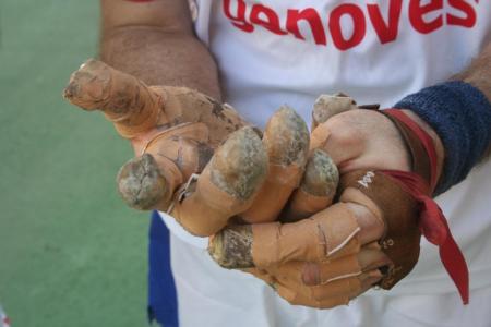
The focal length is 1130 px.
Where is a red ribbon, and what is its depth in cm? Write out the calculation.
Pixel: (431, 209)
Edge pixels: (394, 109), (466, 303)
Apparent size = √((466 − 394)² + (303 − 109)²) = 207 px
Actual size ≈ 15.5 cm
Distance from the camera = focal length × actual size ÷ apparent size = 1130 × 15.5 ÷ 207 = 84.6 cm
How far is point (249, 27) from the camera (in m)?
1.056
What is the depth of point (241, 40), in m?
1.072
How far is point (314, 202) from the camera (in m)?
0.824
